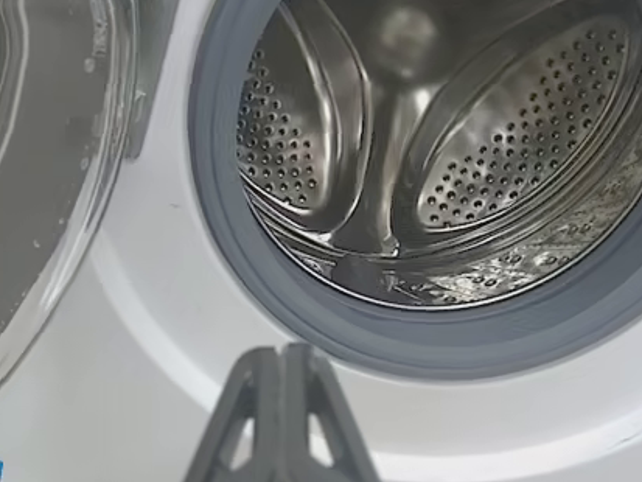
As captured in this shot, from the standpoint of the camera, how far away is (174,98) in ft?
1.538

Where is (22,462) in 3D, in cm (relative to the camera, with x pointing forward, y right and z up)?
(56.4, -22.9, -16.9)

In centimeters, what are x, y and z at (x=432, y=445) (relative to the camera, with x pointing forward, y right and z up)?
(57.1, 8.5, -15.5)

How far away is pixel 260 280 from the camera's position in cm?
52.0

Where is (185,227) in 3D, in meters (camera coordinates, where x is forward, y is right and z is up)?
(0.503, -0.089, 0.008)

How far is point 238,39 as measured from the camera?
455mm

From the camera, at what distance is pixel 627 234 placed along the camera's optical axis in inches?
20.92

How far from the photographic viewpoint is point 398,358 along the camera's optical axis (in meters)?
0.542

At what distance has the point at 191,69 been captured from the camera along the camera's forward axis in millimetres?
463

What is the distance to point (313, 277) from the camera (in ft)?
1.813

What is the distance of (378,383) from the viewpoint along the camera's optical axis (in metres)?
0.551

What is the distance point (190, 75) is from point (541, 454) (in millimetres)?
368

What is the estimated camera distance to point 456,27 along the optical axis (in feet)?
2.501
